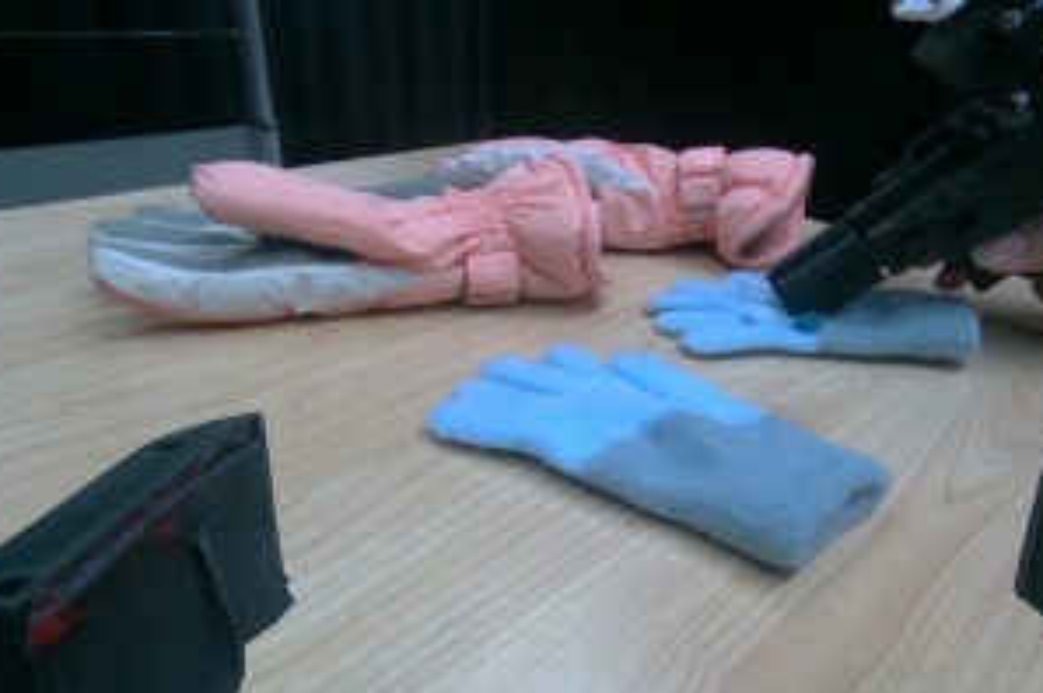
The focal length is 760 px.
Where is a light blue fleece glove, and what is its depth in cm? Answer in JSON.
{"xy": [722, 316], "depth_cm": 32.5}
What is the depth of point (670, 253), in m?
0.41
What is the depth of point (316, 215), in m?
0.29
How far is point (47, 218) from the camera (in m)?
0.41
